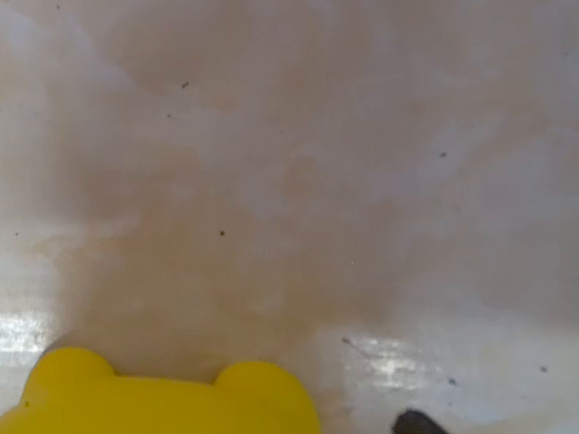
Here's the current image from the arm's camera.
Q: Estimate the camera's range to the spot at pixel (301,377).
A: 142 mm or so.
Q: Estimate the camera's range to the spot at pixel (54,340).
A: 134 mm or so.
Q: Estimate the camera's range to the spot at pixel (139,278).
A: 131 mm or so.
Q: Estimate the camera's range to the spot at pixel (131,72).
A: 116 mm or so.
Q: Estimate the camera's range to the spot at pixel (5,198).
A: 122 mm or so.
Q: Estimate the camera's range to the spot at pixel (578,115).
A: 129 mm or so.
